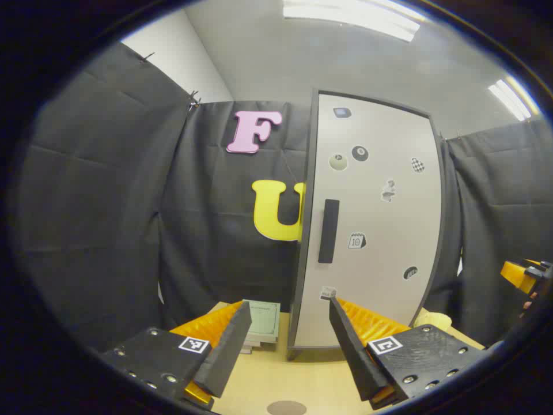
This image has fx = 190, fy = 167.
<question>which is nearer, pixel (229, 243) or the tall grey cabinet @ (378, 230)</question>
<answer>the tall grey cabinet @ (378, 230)</answer>
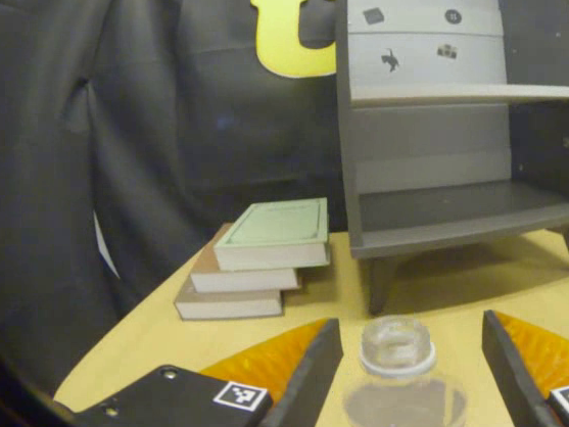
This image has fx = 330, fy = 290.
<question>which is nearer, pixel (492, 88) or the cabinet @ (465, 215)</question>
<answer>pixel (492, 88)</answer>
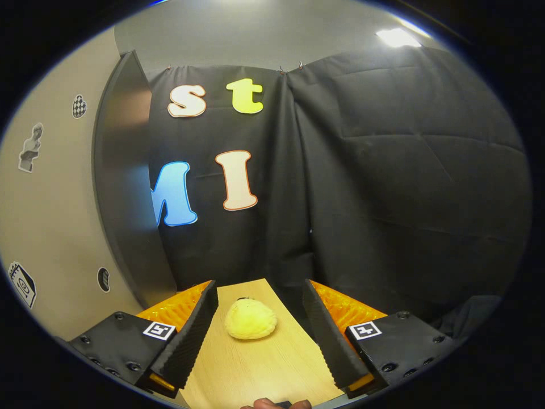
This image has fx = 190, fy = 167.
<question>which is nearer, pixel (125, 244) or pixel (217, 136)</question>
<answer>pixel (125, 244)</answer>
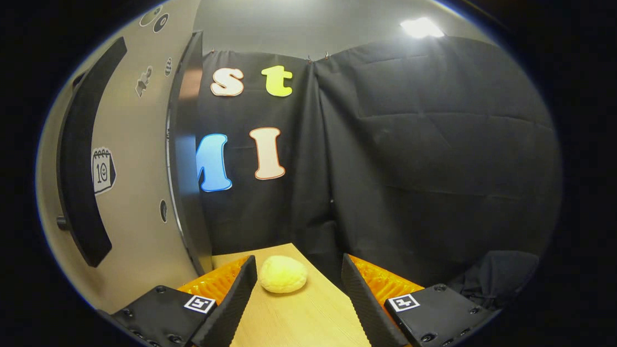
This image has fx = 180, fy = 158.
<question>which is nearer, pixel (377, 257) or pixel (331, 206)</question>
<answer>pixel (377, 257)</answer>
